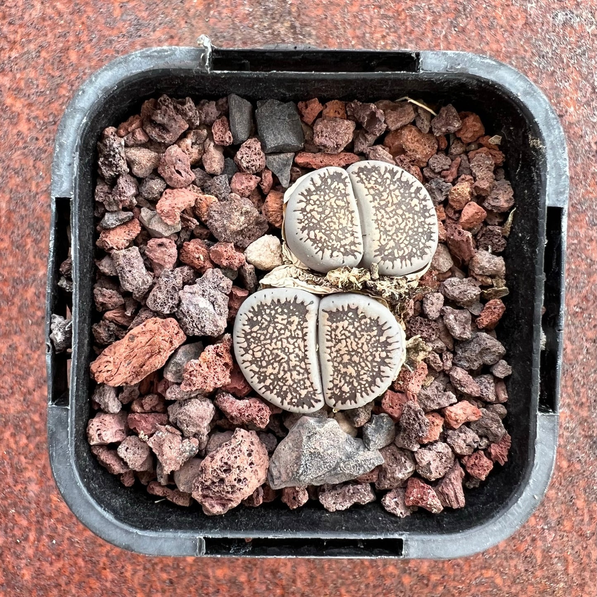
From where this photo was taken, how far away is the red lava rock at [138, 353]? The depth of the red lava rock at [138, 353] is 12.6 centimeters.
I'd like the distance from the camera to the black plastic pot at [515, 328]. In this image, the depth of the black plastic pot at [515, 328] is roughly 13.3 centimeters.
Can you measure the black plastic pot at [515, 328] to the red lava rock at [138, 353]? Measured point to point, the black plastic pot at [515, 328] and the red lava rock at [138, 353] are 5.8 centimeters apart.
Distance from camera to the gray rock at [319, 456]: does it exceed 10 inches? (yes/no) No.
